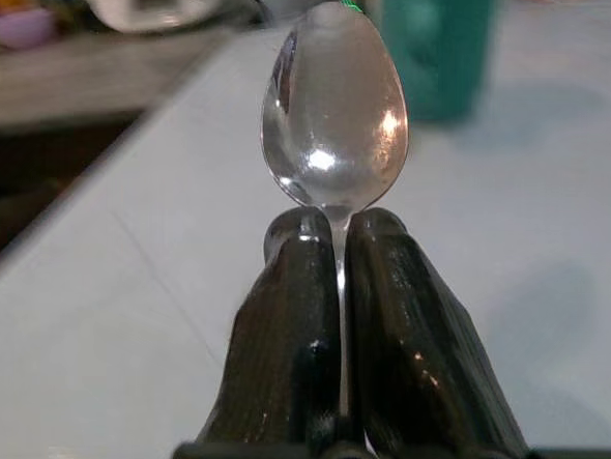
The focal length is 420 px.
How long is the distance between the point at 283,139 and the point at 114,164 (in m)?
0.29

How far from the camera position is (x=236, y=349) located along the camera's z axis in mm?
62

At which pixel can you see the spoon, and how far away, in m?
(335, 109), 0.116 m

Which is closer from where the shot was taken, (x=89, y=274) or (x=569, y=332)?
(x=569, y=332)

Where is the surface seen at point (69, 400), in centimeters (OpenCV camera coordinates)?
(-8.7, 6.3, 15.5)

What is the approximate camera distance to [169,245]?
236mm

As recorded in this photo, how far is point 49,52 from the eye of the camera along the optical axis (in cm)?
99.7

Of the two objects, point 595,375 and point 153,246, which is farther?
point 153,246

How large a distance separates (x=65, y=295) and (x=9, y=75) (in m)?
0.89

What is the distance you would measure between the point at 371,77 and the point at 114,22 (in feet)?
2.98

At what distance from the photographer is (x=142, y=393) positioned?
6.03 inches

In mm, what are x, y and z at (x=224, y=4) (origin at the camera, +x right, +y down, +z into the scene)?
(-162, -446, 821)

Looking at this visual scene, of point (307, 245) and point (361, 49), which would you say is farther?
point (361, 49)

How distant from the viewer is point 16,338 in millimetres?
188

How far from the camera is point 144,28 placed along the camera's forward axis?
0.83 m

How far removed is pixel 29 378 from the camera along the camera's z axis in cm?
16.6

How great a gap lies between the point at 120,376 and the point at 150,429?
30 mm

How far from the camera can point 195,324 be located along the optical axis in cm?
17.9
